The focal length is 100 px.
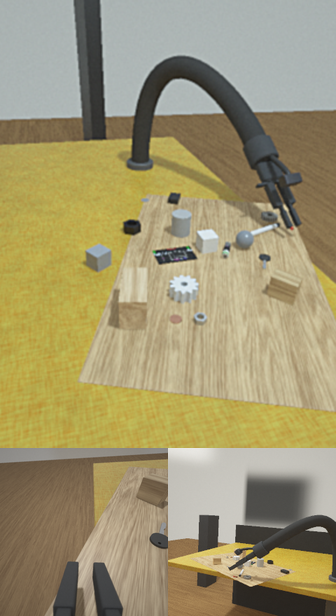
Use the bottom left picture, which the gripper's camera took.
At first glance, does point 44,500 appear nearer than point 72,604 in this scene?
No

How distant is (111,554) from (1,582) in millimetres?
1099

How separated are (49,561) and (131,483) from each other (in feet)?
2.988

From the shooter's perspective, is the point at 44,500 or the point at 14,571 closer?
the point at 14,571

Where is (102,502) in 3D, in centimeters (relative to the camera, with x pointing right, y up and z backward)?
(4.1, 6.7, -21.7)

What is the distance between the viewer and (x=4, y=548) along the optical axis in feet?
3.475

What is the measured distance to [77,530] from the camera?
3.837 feet

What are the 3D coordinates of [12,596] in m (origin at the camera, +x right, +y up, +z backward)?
(-0.561, -0.504, -0.750)

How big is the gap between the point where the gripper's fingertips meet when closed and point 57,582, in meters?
0.838

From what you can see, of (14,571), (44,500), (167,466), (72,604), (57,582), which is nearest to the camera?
(72,604)

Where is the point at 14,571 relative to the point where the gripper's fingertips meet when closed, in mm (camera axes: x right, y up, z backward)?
(-640, -330, -793)

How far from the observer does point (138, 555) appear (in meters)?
0.127

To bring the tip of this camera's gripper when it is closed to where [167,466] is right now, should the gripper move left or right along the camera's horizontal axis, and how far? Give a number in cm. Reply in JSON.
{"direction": "right", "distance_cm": 30.6}

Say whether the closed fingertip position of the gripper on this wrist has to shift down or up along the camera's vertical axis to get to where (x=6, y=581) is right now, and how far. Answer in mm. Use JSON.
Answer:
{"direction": "down", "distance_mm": 395}

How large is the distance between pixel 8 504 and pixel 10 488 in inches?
28.94

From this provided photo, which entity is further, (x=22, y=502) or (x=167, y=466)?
(x=22, y=502)

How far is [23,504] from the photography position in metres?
1.650

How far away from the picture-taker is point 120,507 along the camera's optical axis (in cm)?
20.0

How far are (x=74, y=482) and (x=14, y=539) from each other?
169.9cm

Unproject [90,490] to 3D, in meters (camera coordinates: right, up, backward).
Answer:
(0.119, 0.798, -1.841)

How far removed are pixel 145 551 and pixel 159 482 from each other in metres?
0.136

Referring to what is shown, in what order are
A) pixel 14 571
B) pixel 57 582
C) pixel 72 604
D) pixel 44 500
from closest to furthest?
pixel 72 604, pixel 57 582, pixel 14 571, pixel 44 500

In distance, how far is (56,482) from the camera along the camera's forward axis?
2.216 metres

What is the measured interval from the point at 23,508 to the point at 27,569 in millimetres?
1121

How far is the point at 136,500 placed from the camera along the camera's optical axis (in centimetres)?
21.3

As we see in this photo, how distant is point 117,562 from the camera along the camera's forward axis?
12.3cm

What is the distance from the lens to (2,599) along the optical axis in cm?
73.8
